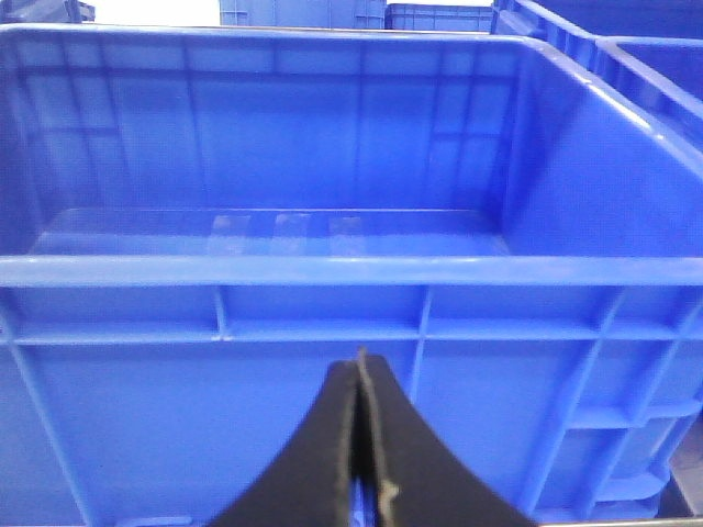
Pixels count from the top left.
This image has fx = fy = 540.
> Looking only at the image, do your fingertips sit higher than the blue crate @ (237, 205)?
no
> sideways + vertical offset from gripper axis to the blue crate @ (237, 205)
left: 102 millimeters and down: 61 millimeters
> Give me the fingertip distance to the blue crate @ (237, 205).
roughly 391 millimeters
